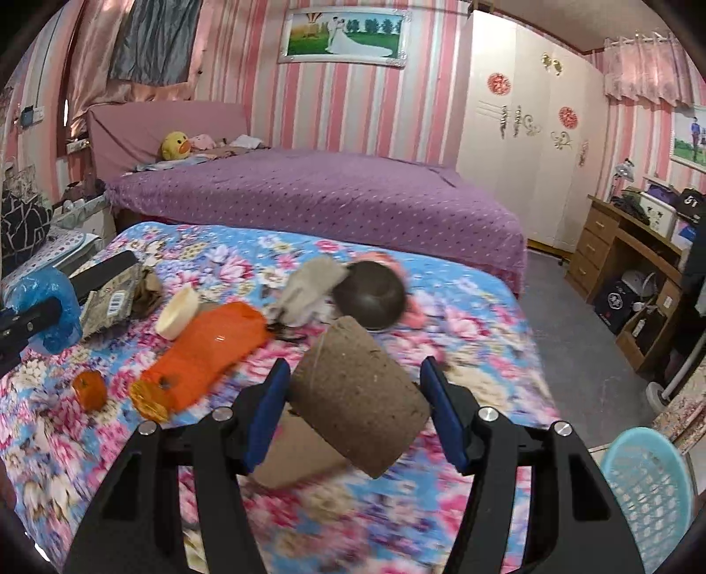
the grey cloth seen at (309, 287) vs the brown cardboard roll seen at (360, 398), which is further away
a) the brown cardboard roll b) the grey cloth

b) the grey cloth

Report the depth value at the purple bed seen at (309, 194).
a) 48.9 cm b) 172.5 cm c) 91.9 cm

c) 91.9 cm

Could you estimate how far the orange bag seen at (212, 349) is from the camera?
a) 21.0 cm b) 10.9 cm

a) 21.0 cm

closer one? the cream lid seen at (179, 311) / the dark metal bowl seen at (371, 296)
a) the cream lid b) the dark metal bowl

a) the cream lid

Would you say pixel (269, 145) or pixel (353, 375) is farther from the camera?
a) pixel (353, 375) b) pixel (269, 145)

b) pixel (269, 145)

